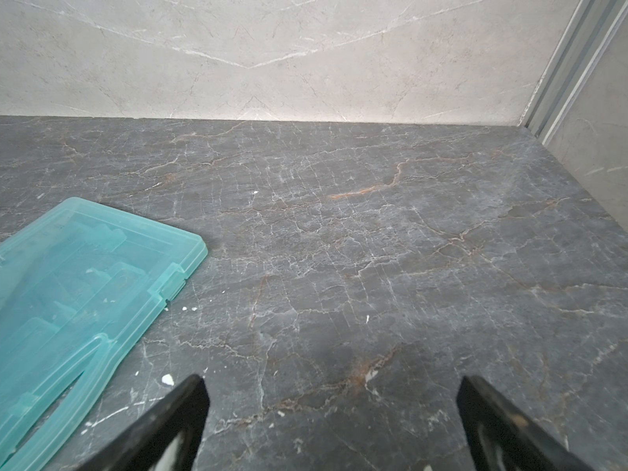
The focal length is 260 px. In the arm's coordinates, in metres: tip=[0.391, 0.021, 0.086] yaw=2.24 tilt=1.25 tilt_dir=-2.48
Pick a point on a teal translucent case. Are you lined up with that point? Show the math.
Teal translucent case: pixel (76, 283)
Going straight down, the gripper lands at: (336, 434)
Gap right in the image ≈ -0.207 m
Gap up in the image ≈ 0.088 m
Image right, in the arm's axes = (cos(yaw), sin(yaw)) = (cos(2.24), sin(2.24)) = (-0.620, 0.784)
Image up, in the arm's axes = (-sin(yaw), cos(yaw)) = (-0.784, -0.620)
Move = gap right × image right + gap up × image up = -0.207 × (-0.620, 0.784) + 0.088 × (-0.784, -0.620) = (0.059, -0.217) m
New position = tip + move = (0.391, 0.021) + (0.059, -0.217) = (0.450, -0.196) m
Length of the move = √(0.059² + (-0.217)²) = 0.225 m
Lined up (within 0.02 m)? 0.225 ≥ 0.02, so no
